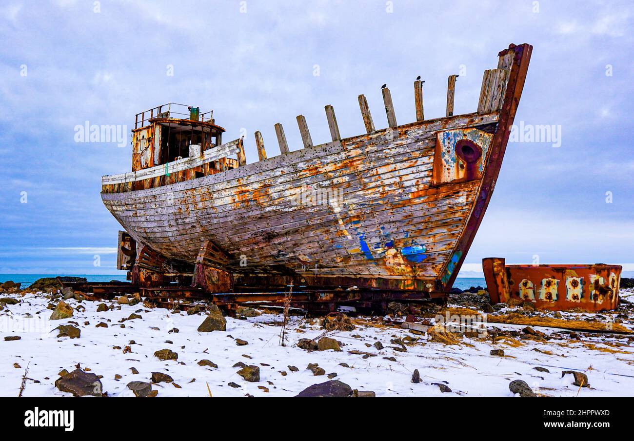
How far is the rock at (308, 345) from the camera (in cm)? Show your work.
Edge pixels: (297, 343), (318, 348)
True size ~ 25.9 cm
Size in the image = sqrt((318 - 297)**2 + (348 - 343)**2) = 22 px
Focal length ~ 400 px
Distance from the camera = focal length * true size / size in the image = 400 * 25.9 / 22 = 470.9 cm
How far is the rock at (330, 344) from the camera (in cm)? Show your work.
Edge pixels: (317, 343), (340, 344)
True size ~ 27.3 cm
Size in the image = sqrt((340 - 317)**2 + (344 - 343)**2) = 23 px
Distance from the camera = focal length * true size / size in the image = 400 * 27.3 / 23 = 474.8 cm
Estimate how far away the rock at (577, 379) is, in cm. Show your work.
Edge pixels: (561, 374), (589, 385)
True size ~ 26.3 cm
Size in the image = sqrt((589 - 561)**2 + (385 - 374)**2) = 30 px
Distance from the camera = focal length * true size / size in the image = 400 * 26.3 / 30 = 350.7 cm
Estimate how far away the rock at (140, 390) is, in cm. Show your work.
Edge pixels: (127, 386), (151, 386)
True size ~ 18.0 cm
Size in the image = 151 - 127 = 24 px
Distance from the camera = focal length * true size / size in the image = 400 * 18.0 / 24 = 300.0 cm
